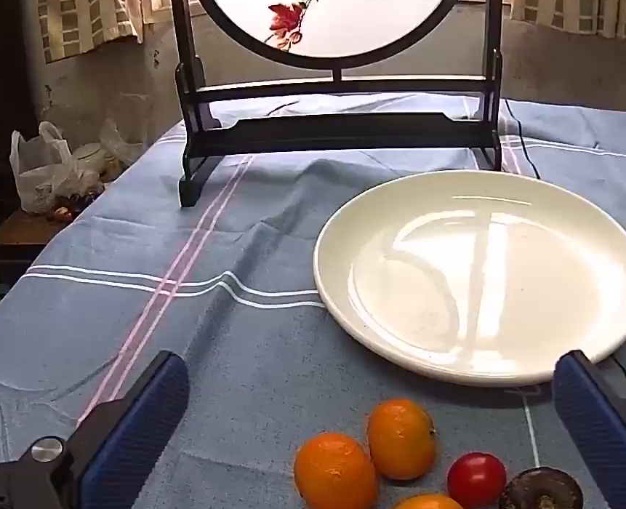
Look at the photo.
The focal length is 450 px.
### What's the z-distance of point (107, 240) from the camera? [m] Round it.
Somewhere near 0.42 m.

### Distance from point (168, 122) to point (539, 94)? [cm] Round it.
Straight line: 108 cm.

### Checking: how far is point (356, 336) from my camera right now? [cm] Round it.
It's roughly 26 cm from the lens.

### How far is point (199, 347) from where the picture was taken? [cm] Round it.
I'd say 30 cm.

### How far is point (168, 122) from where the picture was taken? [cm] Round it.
127 cm.

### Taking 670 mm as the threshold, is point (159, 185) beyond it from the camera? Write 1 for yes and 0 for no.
0

